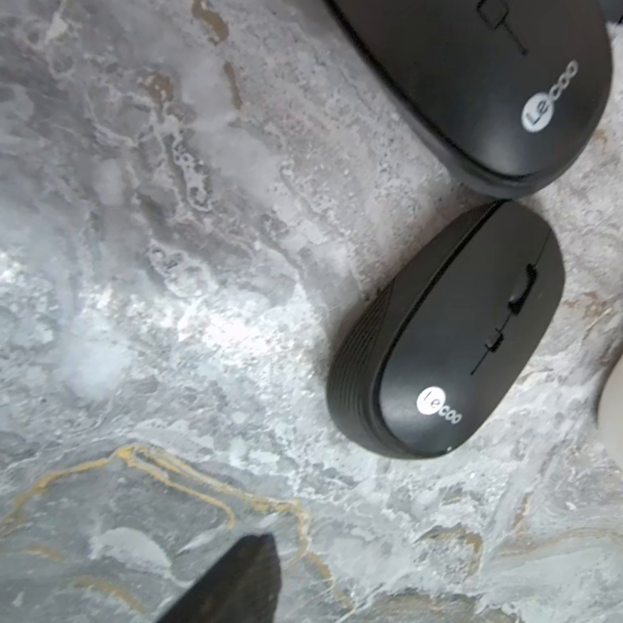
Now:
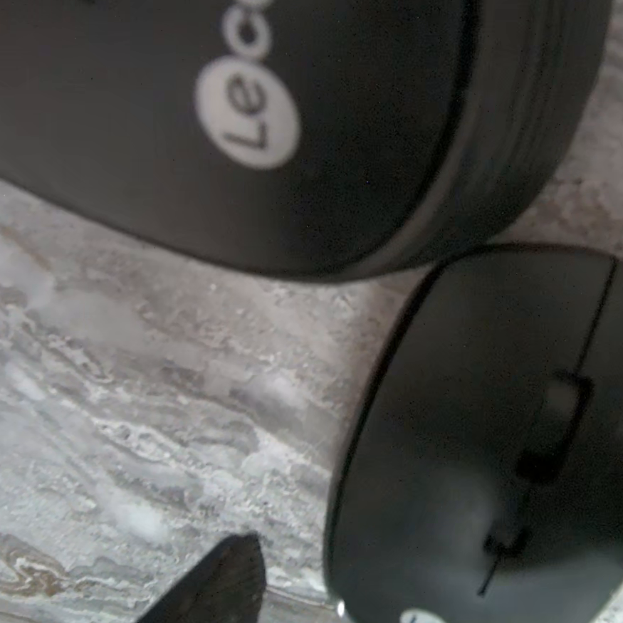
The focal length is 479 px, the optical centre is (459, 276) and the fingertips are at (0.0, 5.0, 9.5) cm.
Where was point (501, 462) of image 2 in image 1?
[502, 301]
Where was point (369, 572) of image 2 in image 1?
[414, 359]
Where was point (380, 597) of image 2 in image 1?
[415, 379]
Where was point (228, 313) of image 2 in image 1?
[343, 192]
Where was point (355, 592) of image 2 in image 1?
[397, 376]
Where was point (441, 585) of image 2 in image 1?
[452, 368]
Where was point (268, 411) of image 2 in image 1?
[316, 272]
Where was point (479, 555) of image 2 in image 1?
[478, 349]
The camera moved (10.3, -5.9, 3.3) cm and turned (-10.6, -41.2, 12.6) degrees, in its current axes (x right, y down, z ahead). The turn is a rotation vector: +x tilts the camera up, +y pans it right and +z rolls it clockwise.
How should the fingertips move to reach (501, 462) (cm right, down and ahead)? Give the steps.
In image 1: (502, 301)
Lens distortion: small
Corrected for the turn = (502, 301) rotated by (10.6, 41.2, -12.6) degrees = (957, 133)
Disparity in x = 957 - 501 = 456 px
Pixels from centre = 957 - 459 = 498 px
Depth = (focal length × move right - pixels from centre × move ahead) / disparity = (479 × 10.3 - 498 × 3.3) / 456 = (4933.7 - 1643.4) / 456 = 3290.3 / 456 = 7.2 cm
Right of the camera ≈ 0.6 cm
Down from the camera ≈ 2.6 cm
From the fingertips = (right, down, depth) - fingertips = (0.6, 2.6, 7.2) - (0.0, 5.0, 9.5) = (0.6, -2.4, -2.3) cm
Between the fingers? no
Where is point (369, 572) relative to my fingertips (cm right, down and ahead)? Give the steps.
In image 1: (414, 359)
Lens distortion: small
Corrected for the turn = (414, 359) rotated by (10.6, 41.2, -12.6) degrees = (815, 239)
Disparity in x = 815 - 369 = 446 px
Pixels from centre = 815 - 459 = 356 px
Depth = (focal length × move right - pixels from centre × move ahead) / disparity = (479 × 10.3 - 356 × 3.3) / 446 = (4933.7 - 1174.8) / 446 = 3758.9 / 446 = 8.4 cm
Right of the camera ≈ -1.6 cm
Down from the camera ≈ 4.9 cm
From the fingertips = (right, down, depth) - fingertips = (-1.6, 4.9, 8.4) - (0.0, 5.0, 9.5) = (-1.6, -0.1, -1.1) cm
Between the fingers? yes
